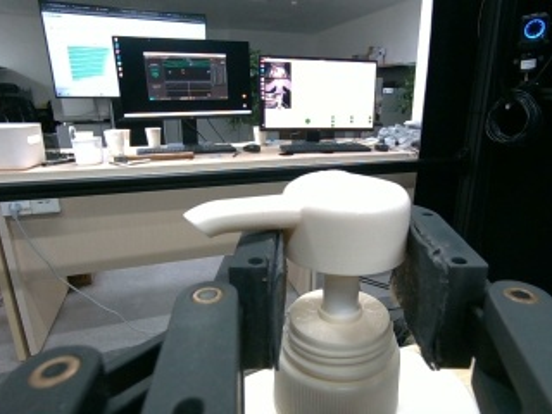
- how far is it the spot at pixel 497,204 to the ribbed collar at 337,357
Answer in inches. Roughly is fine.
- ~56 inches
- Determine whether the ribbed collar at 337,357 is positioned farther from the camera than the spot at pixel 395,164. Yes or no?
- No
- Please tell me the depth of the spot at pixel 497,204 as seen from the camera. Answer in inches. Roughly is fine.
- ~50 inches
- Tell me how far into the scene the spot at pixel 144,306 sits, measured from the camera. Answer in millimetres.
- ~1886 millimetres
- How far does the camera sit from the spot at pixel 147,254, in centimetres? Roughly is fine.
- ~157 centimetres
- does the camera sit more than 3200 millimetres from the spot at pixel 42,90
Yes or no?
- Yes
